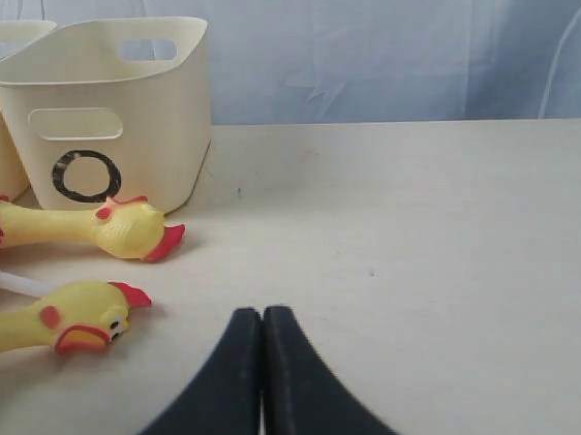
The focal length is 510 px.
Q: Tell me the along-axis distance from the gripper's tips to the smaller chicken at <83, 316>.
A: 0.194 metres.
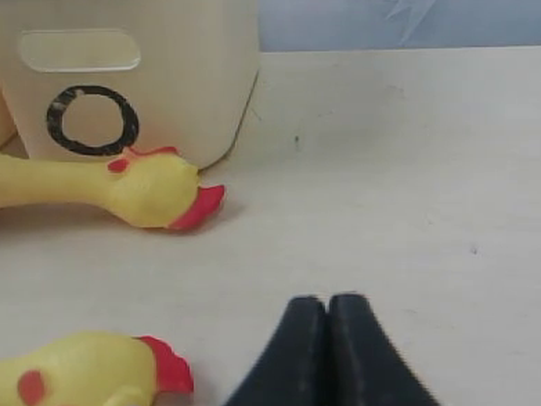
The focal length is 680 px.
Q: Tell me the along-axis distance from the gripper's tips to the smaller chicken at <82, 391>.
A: 0.150 metres.
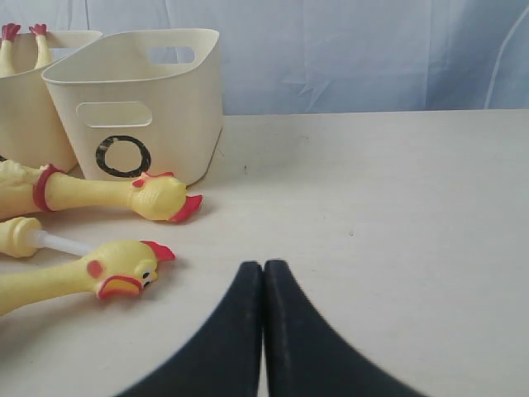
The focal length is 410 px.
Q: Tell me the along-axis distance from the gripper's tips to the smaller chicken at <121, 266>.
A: 0.195 metres.
